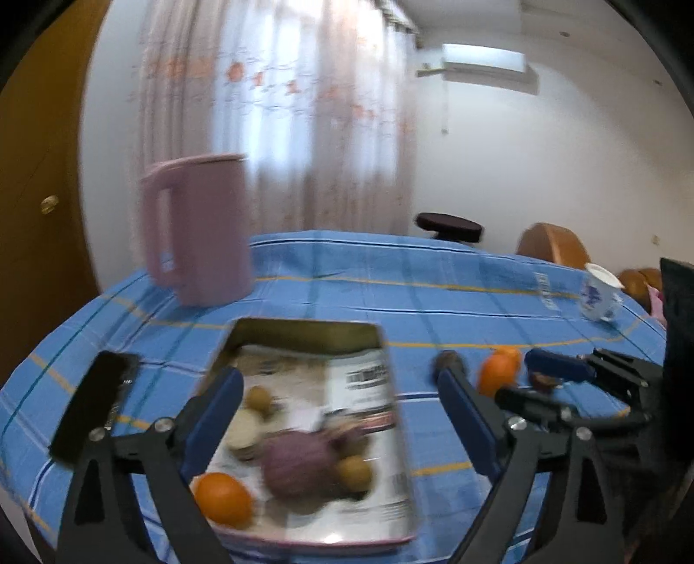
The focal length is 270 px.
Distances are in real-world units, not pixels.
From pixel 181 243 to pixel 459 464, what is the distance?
39.4 centimetres

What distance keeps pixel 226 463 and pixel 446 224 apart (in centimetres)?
213.3

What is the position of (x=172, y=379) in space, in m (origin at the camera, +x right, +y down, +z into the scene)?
(-0.167, 0.083, 0.219)

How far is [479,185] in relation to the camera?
2.124 m

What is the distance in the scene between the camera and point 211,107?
2.392ft

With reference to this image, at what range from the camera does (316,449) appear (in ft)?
0.439

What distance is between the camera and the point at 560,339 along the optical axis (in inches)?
12.00

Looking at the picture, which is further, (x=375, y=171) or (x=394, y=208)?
(x=394, y=208)

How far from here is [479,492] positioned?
0.445 ft

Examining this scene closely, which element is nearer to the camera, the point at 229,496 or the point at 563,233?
the point at 229,496

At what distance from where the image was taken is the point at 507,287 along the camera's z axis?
435 mm

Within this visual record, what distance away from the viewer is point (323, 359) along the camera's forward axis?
270 millimetres

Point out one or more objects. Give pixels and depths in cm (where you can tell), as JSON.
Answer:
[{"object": "purple fruit", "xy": [297, 457], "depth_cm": 12.6}, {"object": "pink jug", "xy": [198, 229], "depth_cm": 30.5}, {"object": "black phone", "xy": [94, 405]}, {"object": "brown round fruit", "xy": [355, 472], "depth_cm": 14.2}, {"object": "metal tray", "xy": [303, 332], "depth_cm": 26.2}]

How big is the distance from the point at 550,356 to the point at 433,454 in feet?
0.383

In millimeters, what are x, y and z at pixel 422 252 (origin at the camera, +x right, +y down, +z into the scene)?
(152, -80, 461)

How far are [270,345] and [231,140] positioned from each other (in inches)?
37.17

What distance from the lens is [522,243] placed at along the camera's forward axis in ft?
5.737

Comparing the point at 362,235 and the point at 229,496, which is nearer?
the point at 229,496
